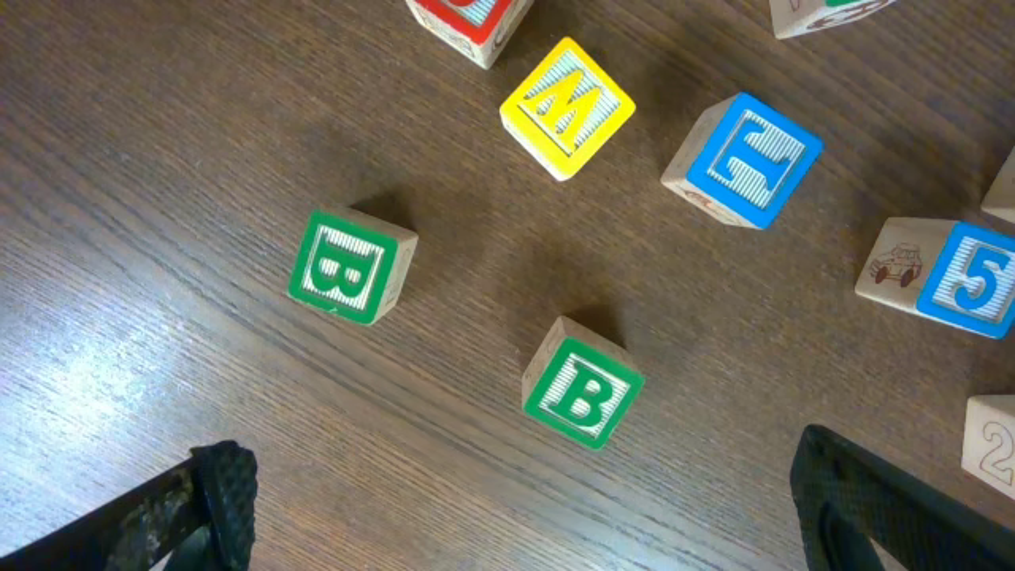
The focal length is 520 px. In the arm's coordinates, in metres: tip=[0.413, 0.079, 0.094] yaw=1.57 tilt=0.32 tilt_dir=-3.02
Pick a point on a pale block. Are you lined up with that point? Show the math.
Pale block: at (988, 446)
Where the gripper would land: (517, 338)
Error right in the picture ≈ 0.172 m
Error up in the picture ≈ -0.036 m
Picture right, in the arm's axes = (cos(yaw), sin(yaw)) = (cos(1.57), sin(1.57)) = (0.001, 1.000)
Picture up, in the arm's axes = (-sin(yaw), cos(yaw)) = (-1.000, 0.001)
Move = error right · picture right + error up · picture up = 0.172 · (0.001, 1.000) + (-0.036) · (-1.000, 0.001) = (0.036, 0.172) m
Target = tip + move = (0.413, 0.079) + (0.036, 0.172) = (0.449, 0.251) m
Distance to move = √(0.036² + 0.172²) = 0.176 m
Lined up (within 0.02 m)? 0.176 ≥ 0.02, so no
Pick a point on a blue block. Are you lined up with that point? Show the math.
Blue block: at (968, 298)
Where the gripper would land: (517, 338)
Error right in the picture ≈ 0.139 m
Error up in the picture ≈ 0.022 m
Picture right, in the arm's axes = (cos(yaw), sin(yaw)) = (cos(1.57), sin(1.57)) = (0.001, 1.000)
Picture up, in the arm's axes = (-sin(yaw), cos(yaw)) = (-1.000, 0.001)
Move = error right · picture right + error up · picture up = 0.139 · (0.001, 1.000) + 0.022 · (-1.000, 0.001) = (-0.022, 0.139) m
Target = tip + move = (0.413, 0.079) + (-0.022, 0.139) = (0.391, 0.218) m
Distance to move = √((-0.022)² + 0.139²) = 0.141 m
Lined up (within 0.02 m)? 0.141 ≥ 0.02, so no
